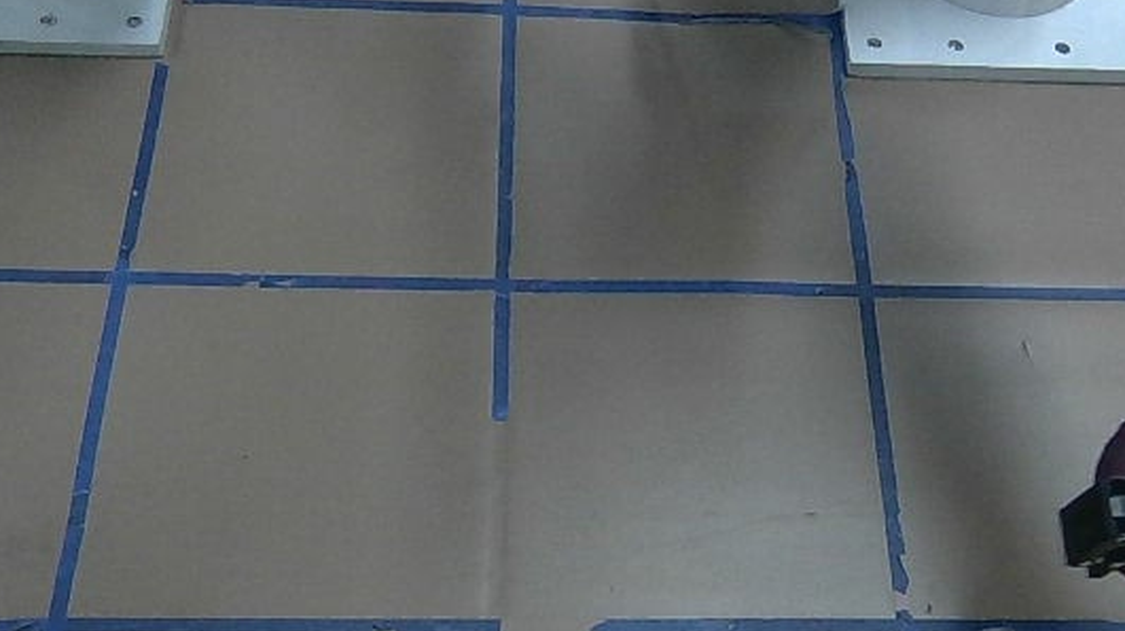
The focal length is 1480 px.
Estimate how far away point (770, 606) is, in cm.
86.7
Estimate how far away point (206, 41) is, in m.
1.06
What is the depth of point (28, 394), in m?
0.91
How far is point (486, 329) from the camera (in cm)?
95.3
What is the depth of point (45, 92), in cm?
103.5
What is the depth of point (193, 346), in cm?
93.9
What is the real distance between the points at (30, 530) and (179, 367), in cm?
13.5
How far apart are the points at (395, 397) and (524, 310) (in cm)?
10.2
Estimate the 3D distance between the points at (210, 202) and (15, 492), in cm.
23.5
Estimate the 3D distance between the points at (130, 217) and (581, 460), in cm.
35.2
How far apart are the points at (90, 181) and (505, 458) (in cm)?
35.3
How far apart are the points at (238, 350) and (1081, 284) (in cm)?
55.8
